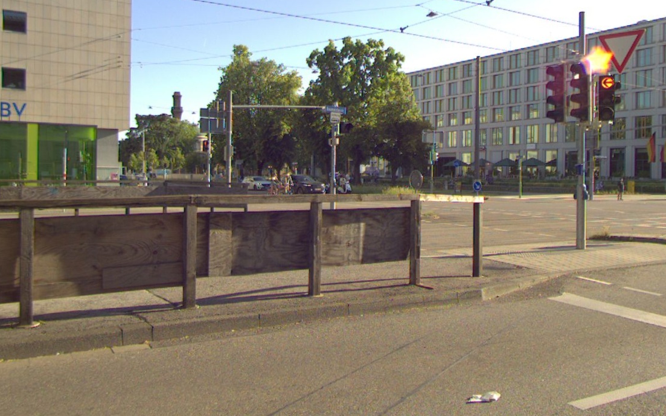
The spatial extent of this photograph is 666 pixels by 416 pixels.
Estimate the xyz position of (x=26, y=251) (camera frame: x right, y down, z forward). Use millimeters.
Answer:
(-2601, 351, 4979)

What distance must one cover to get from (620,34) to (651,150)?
7665 cm

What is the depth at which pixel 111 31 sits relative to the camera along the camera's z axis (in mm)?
37514

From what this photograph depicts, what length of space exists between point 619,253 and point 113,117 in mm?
34032

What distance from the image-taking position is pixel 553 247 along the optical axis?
1114cm

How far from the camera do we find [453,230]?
49.2 ft

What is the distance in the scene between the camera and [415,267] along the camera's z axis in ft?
27.8

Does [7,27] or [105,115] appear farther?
[105,115]

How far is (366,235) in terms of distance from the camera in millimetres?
6987

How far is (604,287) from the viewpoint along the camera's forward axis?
7893mm

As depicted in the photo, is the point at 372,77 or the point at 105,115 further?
the point at 372,77

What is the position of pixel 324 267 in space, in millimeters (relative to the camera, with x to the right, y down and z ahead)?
(-122, 782, 8225)

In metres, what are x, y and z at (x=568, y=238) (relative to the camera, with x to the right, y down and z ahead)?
(5.02, 0.61, 12.97)

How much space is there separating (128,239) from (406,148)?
55633 mm

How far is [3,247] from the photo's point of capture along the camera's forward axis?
4919 mm

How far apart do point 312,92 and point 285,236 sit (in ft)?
204

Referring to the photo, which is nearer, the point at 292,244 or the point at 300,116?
the point at 292,244

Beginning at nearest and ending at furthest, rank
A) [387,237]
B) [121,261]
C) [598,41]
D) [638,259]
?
1. [121,261]
2. [387,237]
3. [638,259]
4. [598,41]

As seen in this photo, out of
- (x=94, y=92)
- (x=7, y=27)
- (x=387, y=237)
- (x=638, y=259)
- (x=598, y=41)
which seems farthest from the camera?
(x=94, y=92)

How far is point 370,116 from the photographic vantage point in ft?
202

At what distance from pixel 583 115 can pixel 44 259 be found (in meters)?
9.47

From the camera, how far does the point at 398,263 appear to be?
353 inches

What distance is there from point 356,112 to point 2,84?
3612cm
